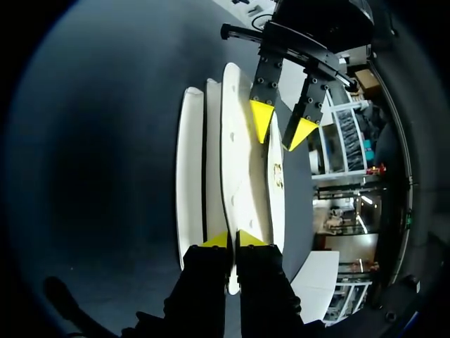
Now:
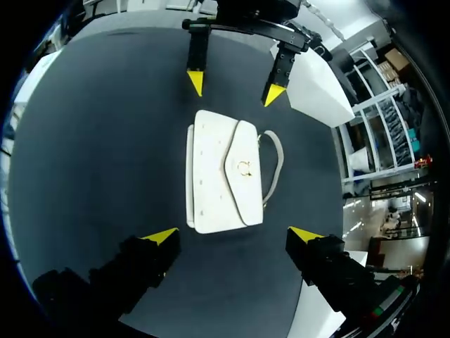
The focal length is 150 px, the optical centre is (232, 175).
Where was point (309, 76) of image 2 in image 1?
hidden
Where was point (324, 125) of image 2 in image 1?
hidden
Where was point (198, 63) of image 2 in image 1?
moved
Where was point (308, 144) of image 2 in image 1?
hidden
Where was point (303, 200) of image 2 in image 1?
[291, 205]
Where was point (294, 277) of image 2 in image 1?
hidden
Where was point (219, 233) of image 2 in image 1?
hidden
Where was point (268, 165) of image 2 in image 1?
hidden
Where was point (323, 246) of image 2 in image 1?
on the gripper
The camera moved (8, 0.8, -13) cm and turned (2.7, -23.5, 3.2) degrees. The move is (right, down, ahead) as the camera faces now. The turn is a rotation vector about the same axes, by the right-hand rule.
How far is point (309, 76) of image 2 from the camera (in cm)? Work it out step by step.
Same point in image 1: hidden, so can't triangulate
Depth by eye ≈ 35.3 cm
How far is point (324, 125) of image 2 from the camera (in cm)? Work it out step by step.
Same point in image 1: hidden, so can't triangulate
Depth by eye ≈ 55.1 cm
